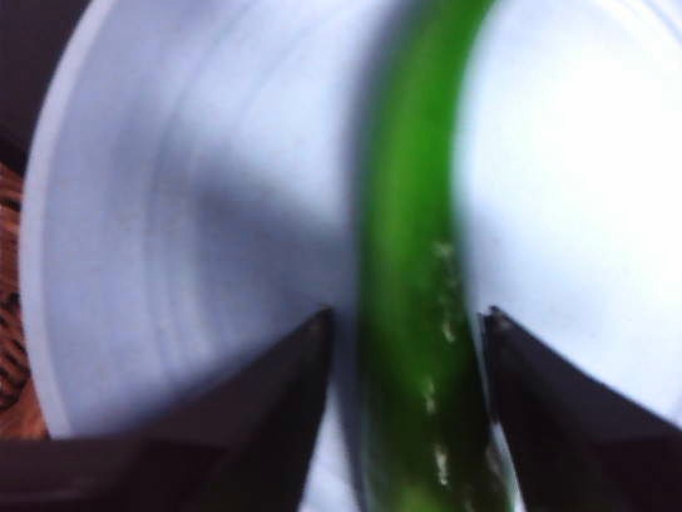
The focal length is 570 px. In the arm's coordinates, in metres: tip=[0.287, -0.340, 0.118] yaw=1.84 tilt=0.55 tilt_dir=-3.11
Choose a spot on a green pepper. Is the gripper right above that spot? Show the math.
Green pepper: at (430, 452)
Spot straight below the gripper: (410, 326)
Offset right in the picture ≈ 0.004 m
Offset up in the picture ≈ -0.027 m
Picture right, in the arm's axes = (cos(yaw), sin(yaw)) = (cos(1.84), sin(1.84)) = (-0.266, 0.964)
Picture up, in the arm's axes = (-sin(yaw), cos(yaw)) = (-0.964, -0.266)
Move = offset right × picture right + offset up × picture up = 0.004 × (-0.266, 0.964) + (-0.027) × (-0.964, -0.266) = (0.025, 0.011) m
New position = tip + move = (0.287, -0.340) + (0.025, 0.011) = (0.312, -0.329) m
Distance to move = √(0.025² + 0.011²) = 0.027 m
Lined up (within 0.02 m)? 0.027 ≥ 0.02, so no
